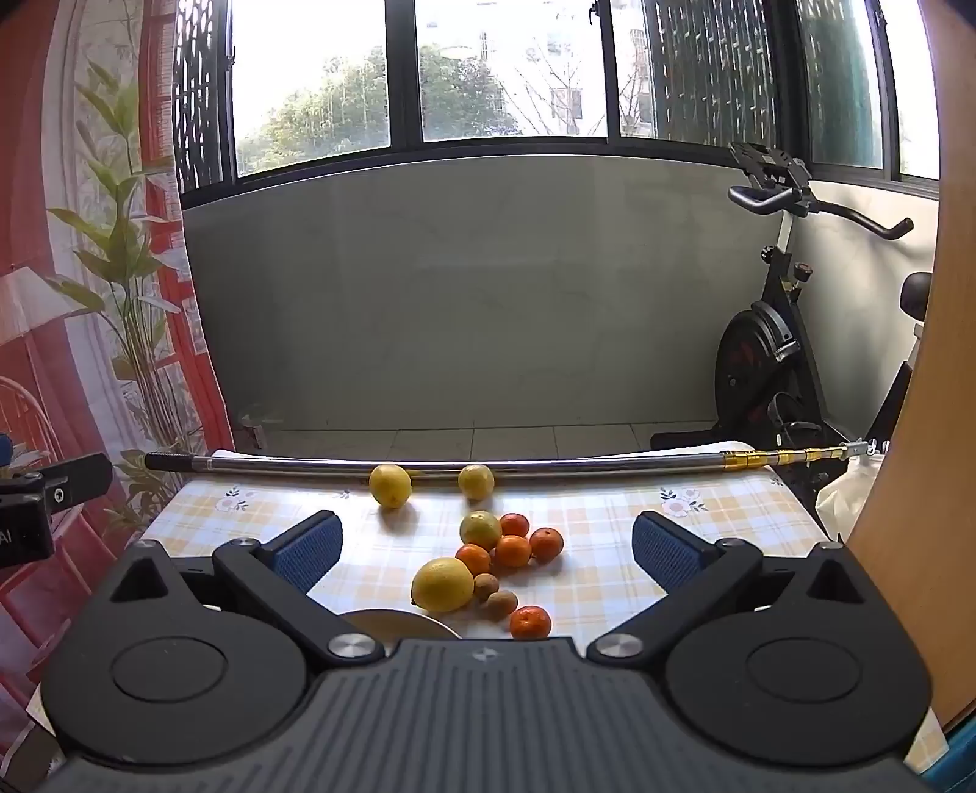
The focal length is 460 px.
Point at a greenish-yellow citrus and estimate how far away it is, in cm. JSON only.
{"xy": [480, 529], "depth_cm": 48.6}
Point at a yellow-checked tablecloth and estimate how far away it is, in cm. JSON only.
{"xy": [734, 516], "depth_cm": 51.1}
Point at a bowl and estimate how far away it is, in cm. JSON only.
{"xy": [397, 623], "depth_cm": 39.3}
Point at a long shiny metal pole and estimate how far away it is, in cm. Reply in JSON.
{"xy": [549, 467], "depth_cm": 61.5}
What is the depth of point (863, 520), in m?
0.408
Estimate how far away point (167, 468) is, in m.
0.663
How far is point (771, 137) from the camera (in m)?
1.328
